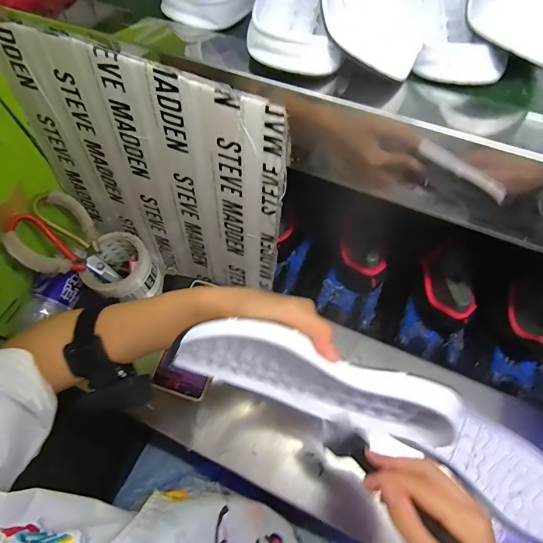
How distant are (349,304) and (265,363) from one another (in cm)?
30.8

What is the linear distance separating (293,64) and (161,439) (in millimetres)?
582

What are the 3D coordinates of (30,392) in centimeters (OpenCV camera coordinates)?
(-20.5, 10.3, 30.8)

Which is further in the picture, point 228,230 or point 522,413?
point 522,413

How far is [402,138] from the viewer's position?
1.409 ft

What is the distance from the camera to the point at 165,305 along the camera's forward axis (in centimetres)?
32.7

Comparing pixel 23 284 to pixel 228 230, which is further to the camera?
pixel 23 284

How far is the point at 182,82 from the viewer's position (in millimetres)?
316

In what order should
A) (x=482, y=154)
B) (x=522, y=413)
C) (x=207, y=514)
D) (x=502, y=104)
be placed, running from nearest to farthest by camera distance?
1. (x=502, y=104)
2. (x=207, y=514)
3. (x=482, y=154)
4. (x=522, y=413)

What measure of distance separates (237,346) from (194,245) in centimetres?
24.6

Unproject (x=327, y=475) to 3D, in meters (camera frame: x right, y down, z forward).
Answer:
(0.082, 0.299, 0.533)

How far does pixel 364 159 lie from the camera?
44.2 cm

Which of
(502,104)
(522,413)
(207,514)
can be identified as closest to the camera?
(502,104)

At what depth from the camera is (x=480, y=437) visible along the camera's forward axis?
471 millimetres

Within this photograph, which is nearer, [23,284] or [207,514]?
[207,514]

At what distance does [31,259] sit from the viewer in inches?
18.73

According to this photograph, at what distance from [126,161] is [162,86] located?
0.13 m

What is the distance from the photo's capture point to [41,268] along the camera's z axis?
481 mm

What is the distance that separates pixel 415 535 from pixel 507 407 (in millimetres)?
342

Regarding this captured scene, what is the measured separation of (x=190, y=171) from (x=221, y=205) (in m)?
0.05

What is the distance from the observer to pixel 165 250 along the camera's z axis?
57.2cm

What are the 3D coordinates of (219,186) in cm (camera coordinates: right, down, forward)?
(-5.7, -9.2, 39.6)

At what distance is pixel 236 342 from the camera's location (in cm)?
31.0
